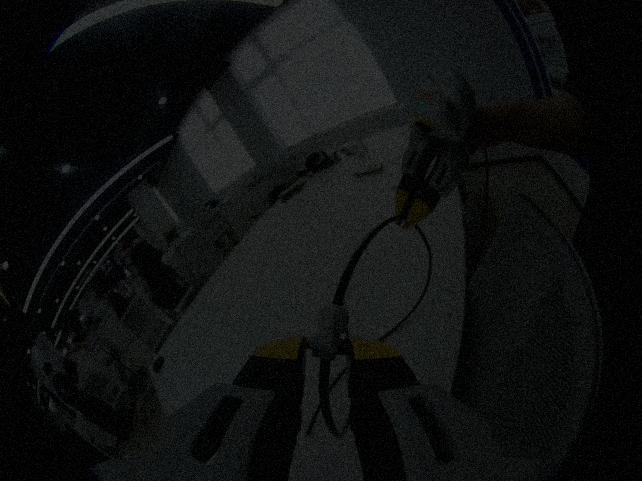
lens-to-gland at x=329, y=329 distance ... 4 in
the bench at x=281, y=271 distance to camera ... 30 in
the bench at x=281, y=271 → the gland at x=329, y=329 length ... 26 in
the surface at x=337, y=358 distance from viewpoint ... 16 in
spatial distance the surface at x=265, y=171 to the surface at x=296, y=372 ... 125 in
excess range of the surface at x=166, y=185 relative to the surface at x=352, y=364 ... 160 in
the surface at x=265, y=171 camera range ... 116 in
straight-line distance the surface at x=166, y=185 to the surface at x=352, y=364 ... 233 in
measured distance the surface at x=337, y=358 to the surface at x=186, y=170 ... 182 in
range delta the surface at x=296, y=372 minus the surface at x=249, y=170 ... -117 in
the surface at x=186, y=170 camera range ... 141 in
